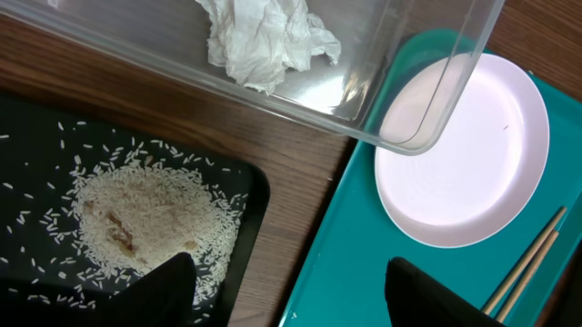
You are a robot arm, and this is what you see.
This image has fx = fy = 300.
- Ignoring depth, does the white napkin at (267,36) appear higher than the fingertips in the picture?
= yes
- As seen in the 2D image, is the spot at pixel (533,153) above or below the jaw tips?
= above
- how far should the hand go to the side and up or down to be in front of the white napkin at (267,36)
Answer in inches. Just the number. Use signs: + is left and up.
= [0.6, 2.4]
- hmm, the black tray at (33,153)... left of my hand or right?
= left
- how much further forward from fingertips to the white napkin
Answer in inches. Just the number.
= 6.1
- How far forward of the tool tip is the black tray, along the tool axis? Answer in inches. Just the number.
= 5.3
